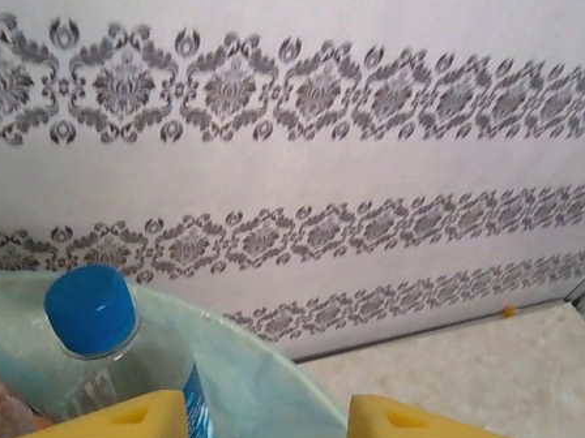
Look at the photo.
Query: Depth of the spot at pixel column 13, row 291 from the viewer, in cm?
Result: It's about 21.0 cm away.
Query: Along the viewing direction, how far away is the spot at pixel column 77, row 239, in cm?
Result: 32.5 cm, roughly.
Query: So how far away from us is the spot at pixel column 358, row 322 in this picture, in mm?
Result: The spot at pixel column 358, row 322 sits about 602 mm away.
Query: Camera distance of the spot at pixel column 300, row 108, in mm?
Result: Roughly 326 mm.
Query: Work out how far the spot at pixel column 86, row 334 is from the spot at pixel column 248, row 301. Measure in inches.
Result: It's about 11.4 in.
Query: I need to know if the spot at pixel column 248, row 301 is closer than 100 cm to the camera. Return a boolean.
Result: True
